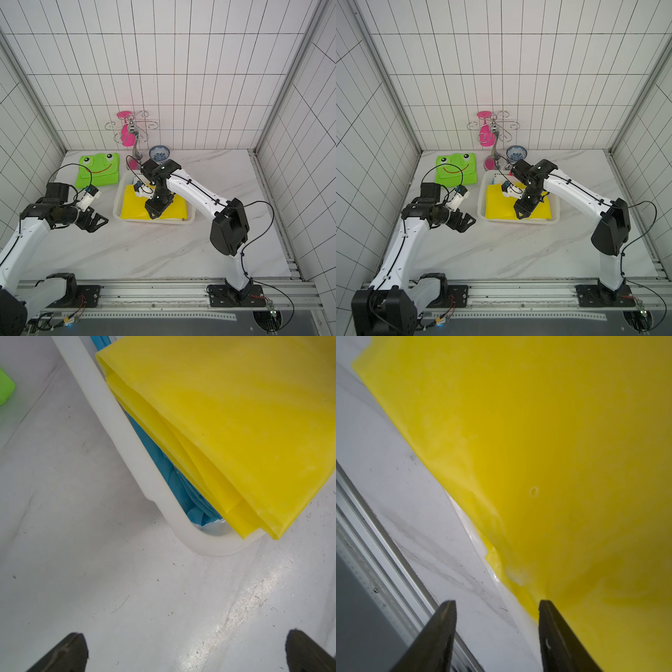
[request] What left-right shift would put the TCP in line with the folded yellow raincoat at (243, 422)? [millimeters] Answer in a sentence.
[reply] The horizontal offset in the image from the tool tip to the folded yellow raincoat at (243, 422) is 49 millimeters right.
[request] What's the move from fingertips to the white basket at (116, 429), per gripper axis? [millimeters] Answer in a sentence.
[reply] My fingers reach the white basket at (116, 429) once I move 42 millimeters left, 75 millimeters up and 94 millimeters forward.
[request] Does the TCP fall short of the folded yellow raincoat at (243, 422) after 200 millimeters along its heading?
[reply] No.
